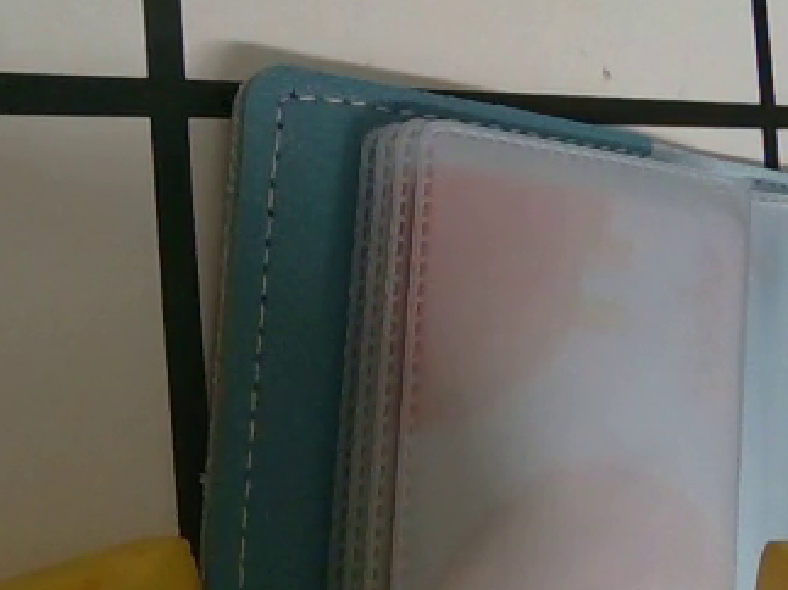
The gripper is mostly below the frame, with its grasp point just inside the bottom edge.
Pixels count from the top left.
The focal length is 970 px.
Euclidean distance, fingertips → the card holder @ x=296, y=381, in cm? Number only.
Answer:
2.8
